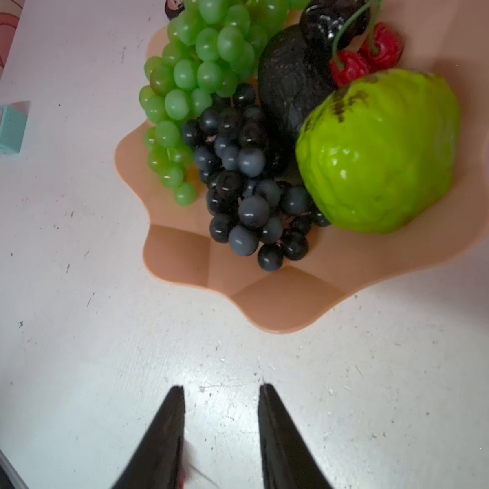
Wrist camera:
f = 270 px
lateral gap from the fingertips to the fruit bowl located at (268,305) - right by 0.03 m
lateral gap from the fingertips to the dark avocado - right by 0.05 m
lateral gap from the fingertips to the lime-green fruit - right by 0.07 m
